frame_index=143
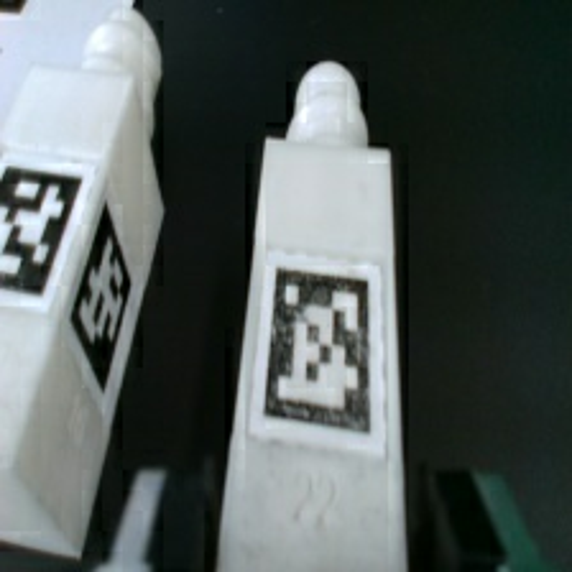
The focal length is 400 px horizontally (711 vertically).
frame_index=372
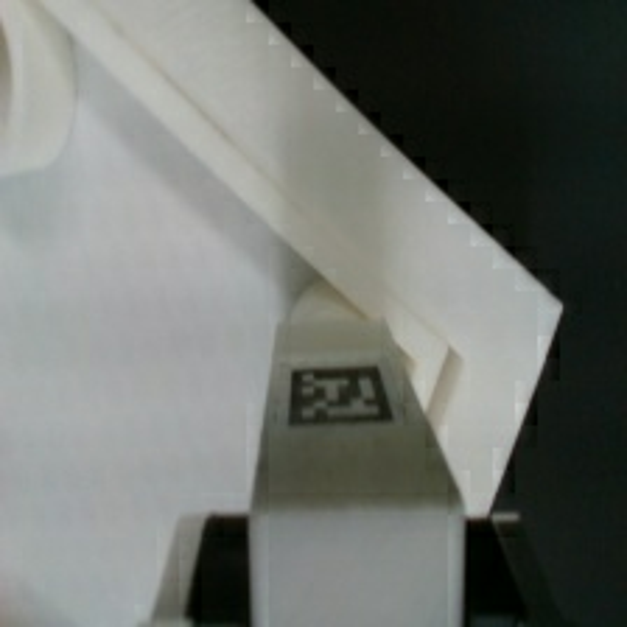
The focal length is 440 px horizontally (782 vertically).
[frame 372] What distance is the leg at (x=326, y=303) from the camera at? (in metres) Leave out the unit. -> 0.137
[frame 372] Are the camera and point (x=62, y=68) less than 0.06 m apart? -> no
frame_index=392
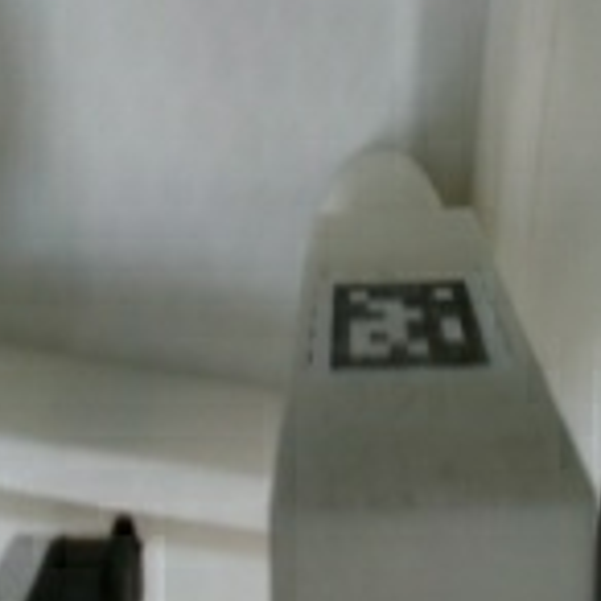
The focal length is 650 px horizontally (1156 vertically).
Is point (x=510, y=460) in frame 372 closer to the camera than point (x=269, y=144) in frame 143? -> no
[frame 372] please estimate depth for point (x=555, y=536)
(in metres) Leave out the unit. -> 0.163
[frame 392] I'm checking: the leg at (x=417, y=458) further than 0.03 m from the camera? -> yes
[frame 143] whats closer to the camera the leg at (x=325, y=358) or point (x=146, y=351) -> leg at (x=325, y=358)
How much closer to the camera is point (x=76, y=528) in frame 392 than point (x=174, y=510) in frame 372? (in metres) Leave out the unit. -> 0.032
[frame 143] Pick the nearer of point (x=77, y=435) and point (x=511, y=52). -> point (x=77, y=435)
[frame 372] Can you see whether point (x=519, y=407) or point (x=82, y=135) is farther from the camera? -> point (x=82, y=135)
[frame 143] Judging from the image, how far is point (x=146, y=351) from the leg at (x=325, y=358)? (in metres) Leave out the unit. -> 0.059
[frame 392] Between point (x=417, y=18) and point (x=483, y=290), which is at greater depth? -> point (x=417, y=18)
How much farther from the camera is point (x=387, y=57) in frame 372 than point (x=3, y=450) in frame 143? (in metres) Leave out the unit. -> 0.071
